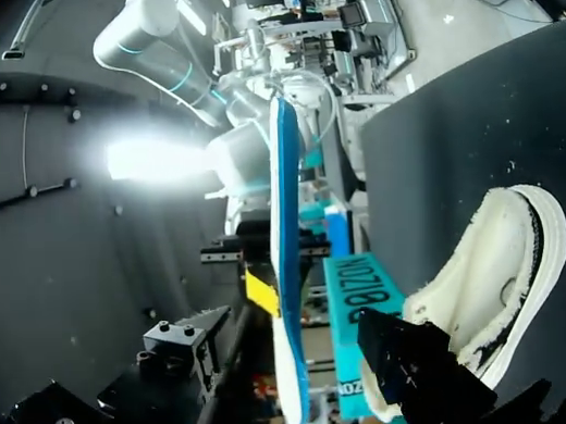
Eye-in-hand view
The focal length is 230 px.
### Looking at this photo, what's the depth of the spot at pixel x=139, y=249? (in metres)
Approximately 2.61 meters

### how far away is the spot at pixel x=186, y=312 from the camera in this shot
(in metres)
Approximately 3.36 meters

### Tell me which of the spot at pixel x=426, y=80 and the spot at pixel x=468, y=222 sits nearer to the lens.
The spot at pixel x=468, y=222

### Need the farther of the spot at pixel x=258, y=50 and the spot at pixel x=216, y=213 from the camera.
The spot at pixel x=216, y=213

